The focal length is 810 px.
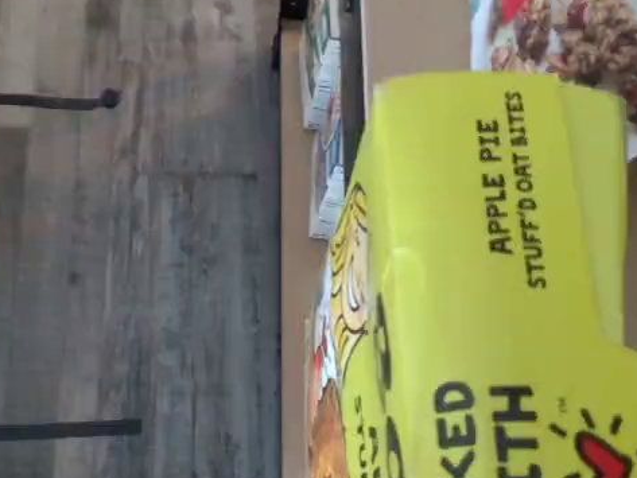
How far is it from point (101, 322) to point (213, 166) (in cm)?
27.2

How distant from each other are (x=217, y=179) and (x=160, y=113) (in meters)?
0.13

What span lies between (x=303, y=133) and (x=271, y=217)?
12.5cm

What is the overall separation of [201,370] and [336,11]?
47.1cm

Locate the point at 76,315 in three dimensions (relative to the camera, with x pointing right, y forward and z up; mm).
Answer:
(-317, 1051, -100)

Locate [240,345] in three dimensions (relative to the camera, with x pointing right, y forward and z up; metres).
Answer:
(-0.103, 1.059, -0.140)

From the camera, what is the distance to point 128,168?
114.1cm

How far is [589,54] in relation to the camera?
0.28 m

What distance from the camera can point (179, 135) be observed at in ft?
3.84

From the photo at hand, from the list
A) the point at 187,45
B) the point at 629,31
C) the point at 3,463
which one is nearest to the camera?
the point at 629,31

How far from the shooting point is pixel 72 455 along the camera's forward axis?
0.98m

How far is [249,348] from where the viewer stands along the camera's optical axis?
1.06 meters

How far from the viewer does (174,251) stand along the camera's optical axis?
3.607 ft

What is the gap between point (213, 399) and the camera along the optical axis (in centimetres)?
102.7

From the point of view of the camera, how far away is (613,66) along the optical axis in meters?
0.27

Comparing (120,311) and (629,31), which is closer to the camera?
(629,31)

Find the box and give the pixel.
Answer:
[503,353]

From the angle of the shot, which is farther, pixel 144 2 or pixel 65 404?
pixel 144 2
